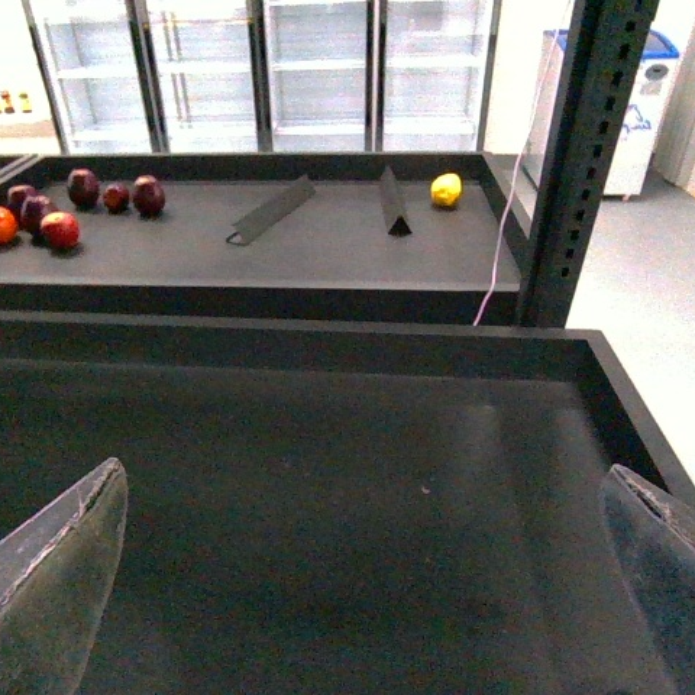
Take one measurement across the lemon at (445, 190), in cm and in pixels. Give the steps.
Actual size: about 8.7 cm
Endpoints: (445, 173), (445, 209)
Apparent size = 209 - 173 = 36 px
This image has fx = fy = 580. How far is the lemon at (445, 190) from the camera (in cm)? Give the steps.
Distance from the camera = focal length * actual size / apparent size = 580 * 8.7 / 36 = 140.2 cm
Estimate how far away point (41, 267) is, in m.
1.134
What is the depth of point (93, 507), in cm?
8.5
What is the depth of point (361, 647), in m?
0.490
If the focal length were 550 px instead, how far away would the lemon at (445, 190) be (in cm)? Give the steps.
Distance from the camera = focal length * actual size / apparent size = 550 * 8.7 / 36 = 132.9 cm
